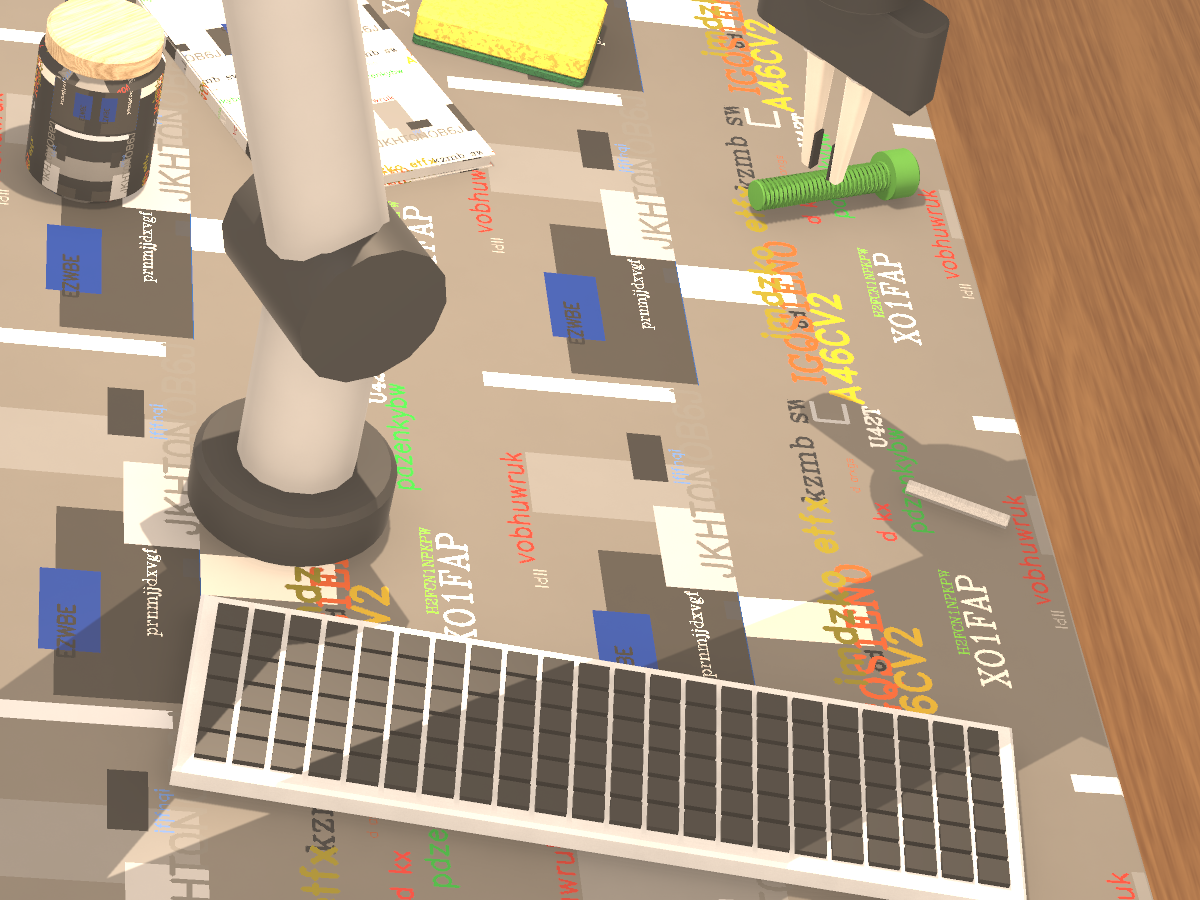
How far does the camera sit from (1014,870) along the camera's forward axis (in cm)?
186.5

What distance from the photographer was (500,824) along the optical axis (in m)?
1.822

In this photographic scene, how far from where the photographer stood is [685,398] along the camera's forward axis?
6.985 feet

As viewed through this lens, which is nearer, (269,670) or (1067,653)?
(269,670)

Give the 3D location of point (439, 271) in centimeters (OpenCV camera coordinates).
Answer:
(-8.1, -9.0, 186.2)

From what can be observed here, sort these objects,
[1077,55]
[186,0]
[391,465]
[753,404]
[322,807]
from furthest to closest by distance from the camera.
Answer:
[1077,55]
[186,0]
[753,404]
[391,465]
[322,807]

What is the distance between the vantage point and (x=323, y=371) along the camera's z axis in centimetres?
186.7

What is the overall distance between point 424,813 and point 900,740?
26.5 centimetres

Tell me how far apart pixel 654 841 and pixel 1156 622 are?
129.2 cm

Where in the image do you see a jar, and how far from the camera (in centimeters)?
(96, 100), 210.3 centimeters

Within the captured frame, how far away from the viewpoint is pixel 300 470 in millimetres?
1934

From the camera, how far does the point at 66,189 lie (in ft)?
7.037

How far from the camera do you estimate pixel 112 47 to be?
2.101m

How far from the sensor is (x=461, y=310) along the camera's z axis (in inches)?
84.66

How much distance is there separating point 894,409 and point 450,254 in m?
0.280

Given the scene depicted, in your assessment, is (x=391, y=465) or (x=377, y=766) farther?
(x=391, y=465)

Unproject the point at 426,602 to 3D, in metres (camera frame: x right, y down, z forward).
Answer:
(-0.092, 0.081, 1.952)

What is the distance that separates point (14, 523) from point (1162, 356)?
5.337 ft
